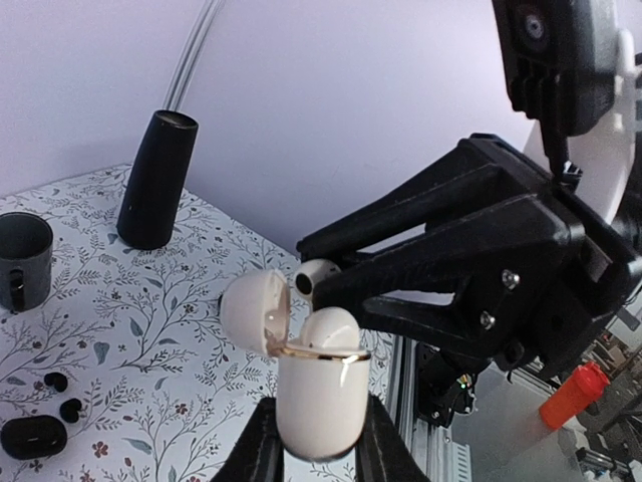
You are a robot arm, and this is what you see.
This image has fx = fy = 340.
which of pixel (x=437, y=150) and pixel (x=166, y=195) does the camera see from farther away
Answer:
I'd go with pixel (x=437, y=150).
Which of pixel (x=250, y=397) or pixel (x=344, y=138) is the shorter distance from the camera?
Answer:
Pixel (x=250, y=397) is closer to the camera.
How far into the scene is pixel (x=313, y=27), counting from the camera? Round it.
Answer:
61 cm, roughly.
